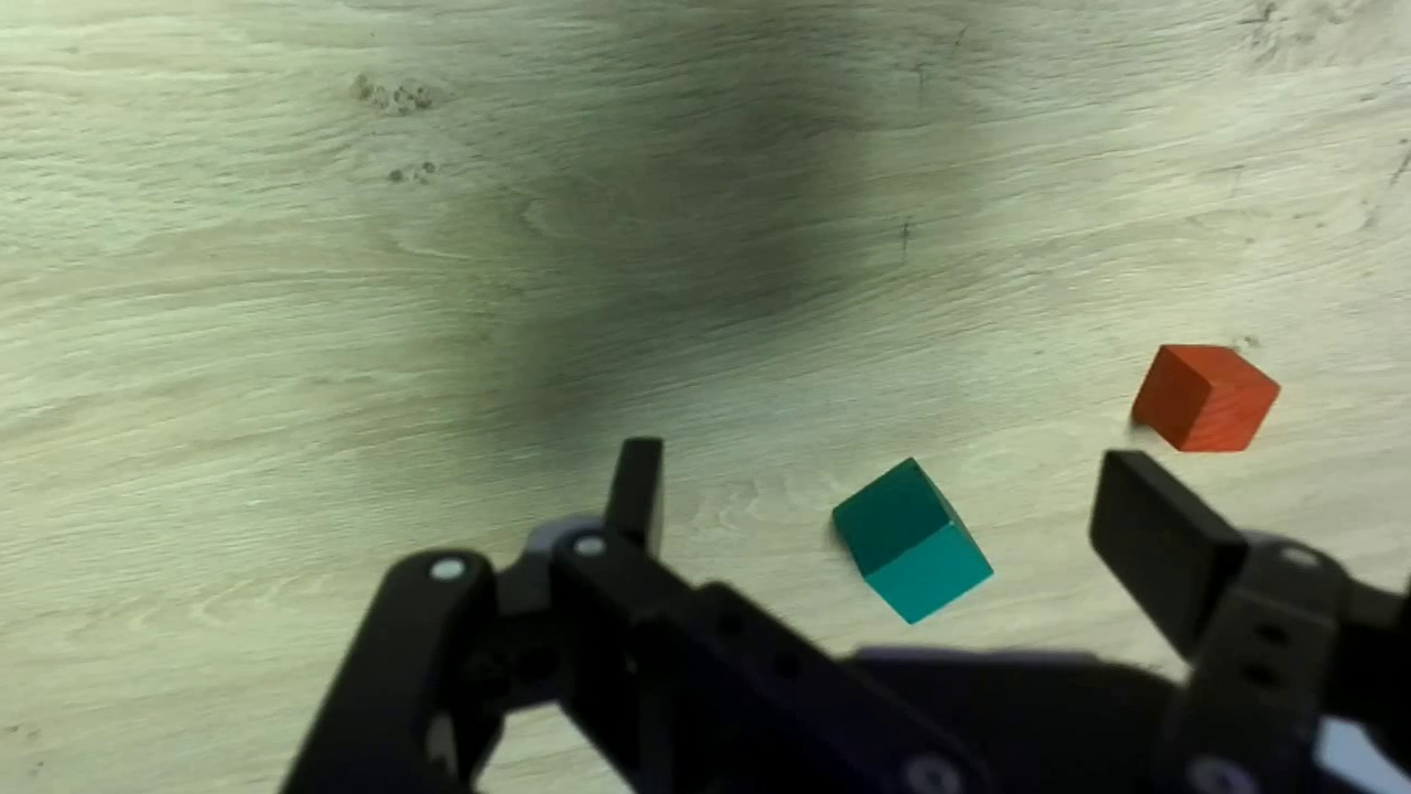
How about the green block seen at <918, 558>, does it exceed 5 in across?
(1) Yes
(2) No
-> (2) No
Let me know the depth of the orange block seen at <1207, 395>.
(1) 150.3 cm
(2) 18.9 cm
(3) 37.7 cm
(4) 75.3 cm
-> (3) 37.7 cm
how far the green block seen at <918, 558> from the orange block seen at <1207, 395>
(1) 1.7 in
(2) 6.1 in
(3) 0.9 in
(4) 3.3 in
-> (2) 6.1 in
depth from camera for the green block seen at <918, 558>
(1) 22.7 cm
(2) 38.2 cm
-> (2) 38.2 cm
